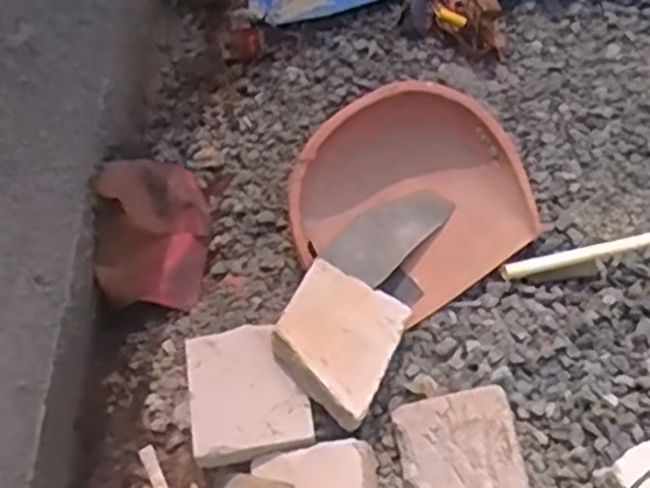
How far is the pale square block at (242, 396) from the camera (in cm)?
130.9
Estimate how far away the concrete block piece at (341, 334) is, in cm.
133.1
